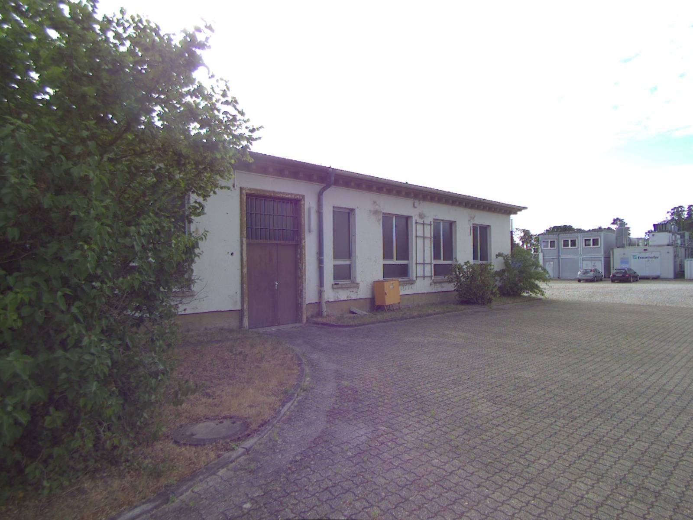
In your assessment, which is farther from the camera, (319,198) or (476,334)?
(319,198)

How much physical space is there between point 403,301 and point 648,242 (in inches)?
1881

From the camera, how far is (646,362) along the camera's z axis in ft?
23.3

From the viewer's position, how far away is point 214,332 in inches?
367

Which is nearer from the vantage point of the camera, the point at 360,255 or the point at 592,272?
the point at 360,255

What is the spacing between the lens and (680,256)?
48133 mm

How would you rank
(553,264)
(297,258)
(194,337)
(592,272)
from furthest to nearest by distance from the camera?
(553,264) > (592,272) > (297,258) > (194,337)

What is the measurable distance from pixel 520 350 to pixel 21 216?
7765 mm

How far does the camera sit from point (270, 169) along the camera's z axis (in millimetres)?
10930

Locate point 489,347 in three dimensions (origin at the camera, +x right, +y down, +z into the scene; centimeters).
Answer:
(272, 160, 826)

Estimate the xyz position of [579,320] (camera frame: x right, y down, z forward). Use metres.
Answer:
(6.36, 1.59, 11.97)

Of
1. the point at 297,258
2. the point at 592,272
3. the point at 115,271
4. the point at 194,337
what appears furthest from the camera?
the point at 592,272

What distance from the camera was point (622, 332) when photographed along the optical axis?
10.0 m

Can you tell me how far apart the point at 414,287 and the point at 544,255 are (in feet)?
159

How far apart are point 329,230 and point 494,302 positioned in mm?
7614

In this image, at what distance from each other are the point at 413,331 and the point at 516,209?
13.7 metres

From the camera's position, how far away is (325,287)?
1236 cm

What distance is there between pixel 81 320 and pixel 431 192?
13.9m

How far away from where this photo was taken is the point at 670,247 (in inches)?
1954

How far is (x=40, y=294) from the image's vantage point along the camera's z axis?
2.80 m

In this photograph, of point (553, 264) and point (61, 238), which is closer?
point (61, 238)

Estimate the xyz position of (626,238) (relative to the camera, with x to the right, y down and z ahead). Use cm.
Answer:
(3402, -245, 5381)

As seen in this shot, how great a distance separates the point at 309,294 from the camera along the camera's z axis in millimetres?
11941
